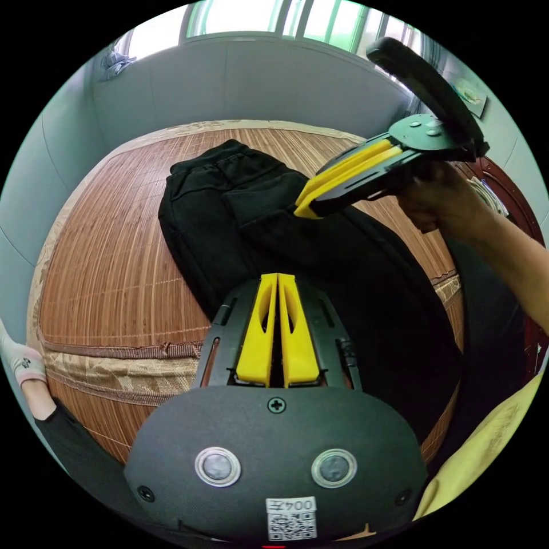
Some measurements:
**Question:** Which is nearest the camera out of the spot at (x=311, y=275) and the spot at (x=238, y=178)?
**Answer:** The spot at (x=311, y=275).

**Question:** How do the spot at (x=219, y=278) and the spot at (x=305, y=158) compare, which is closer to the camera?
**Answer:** The spot at (x=219, y=278).

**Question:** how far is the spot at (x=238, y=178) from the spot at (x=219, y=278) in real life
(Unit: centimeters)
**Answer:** Roughly 21.2 cm.

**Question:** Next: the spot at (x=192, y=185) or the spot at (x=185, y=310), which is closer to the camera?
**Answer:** The spot at (x=185, y=310).

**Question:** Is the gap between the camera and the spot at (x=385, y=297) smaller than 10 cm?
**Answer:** No.

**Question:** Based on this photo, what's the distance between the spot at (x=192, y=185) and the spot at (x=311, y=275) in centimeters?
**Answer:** Roughly 24.3 cm.

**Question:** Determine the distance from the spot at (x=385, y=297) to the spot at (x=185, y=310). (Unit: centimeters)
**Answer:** Roughly 27.1 cm.

